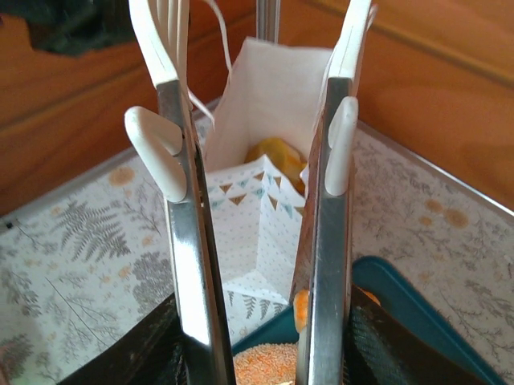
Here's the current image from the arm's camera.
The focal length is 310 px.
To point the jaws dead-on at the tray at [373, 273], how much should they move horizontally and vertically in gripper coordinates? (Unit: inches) Right 6.7 in and down 9.6 in.
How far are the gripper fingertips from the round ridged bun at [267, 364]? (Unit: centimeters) About 30.0 cm.
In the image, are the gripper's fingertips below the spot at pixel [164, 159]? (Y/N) Y.
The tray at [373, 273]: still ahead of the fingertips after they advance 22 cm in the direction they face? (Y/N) Y.
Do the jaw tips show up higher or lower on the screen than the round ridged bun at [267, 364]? Higher.
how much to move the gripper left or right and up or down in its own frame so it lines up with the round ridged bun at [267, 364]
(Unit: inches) Right 0.3 in and down 10.1 in.
